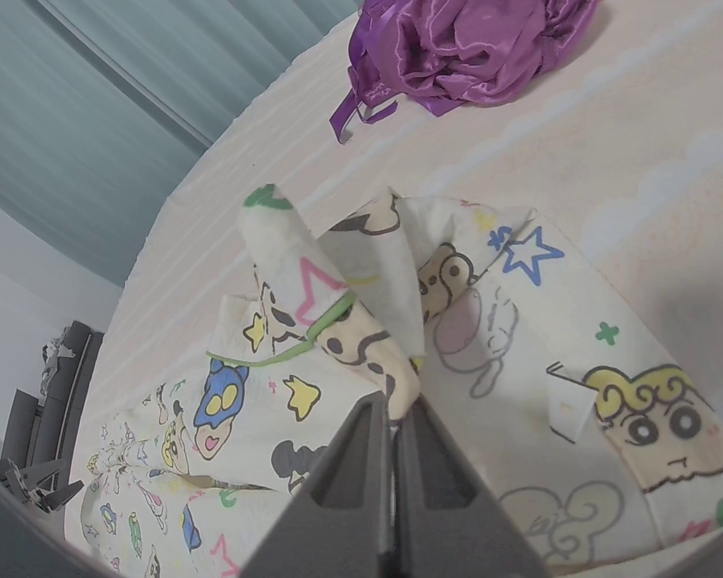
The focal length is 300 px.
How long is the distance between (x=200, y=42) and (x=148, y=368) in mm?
1412

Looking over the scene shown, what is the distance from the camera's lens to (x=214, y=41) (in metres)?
0.972

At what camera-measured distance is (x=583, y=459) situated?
68 mm

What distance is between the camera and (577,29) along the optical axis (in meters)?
0.107

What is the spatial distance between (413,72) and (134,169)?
186.5cm

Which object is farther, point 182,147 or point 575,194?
point 182,147

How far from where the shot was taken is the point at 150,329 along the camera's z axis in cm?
41.8

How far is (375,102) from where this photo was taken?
0.808ft

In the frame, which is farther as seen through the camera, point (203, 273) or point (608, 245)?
point (203, 273)

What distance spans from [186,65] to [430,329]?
1616mm

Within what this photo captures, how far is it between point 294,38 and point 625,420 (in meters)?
1.527

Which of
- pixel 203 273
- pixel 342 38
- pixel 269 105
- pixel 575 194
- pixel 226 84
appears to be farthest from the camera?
pixel 226 84

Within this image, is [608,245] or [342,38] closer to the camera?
[608,245]

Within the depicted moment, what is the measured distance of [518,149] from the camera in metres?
0.128

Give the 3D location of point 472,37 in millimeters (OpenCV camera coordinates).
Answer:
(61, -140, 123)

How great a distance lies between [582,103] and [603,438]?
154 millimetres

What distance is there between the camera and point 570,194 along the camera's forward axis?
10.2cm

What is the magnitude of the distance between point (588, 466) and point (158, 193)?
6.632ft

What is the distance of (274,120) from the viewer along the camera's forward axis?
20.40 inches

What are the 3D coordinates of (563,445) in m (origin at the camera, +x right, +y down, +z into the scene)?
(0.058, 0.049, 0.074)

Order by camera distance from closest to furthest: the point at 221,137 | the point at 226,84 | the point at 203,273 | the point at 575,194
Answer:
1. the point at 575,194
2. the point at 203,273
3. the point at 221,137
4. the point at 226,84

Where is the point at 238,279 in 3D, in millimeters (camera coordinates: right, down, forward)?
(-111, -7, 261)

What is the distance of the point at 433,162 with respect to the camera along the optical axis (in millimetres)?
165
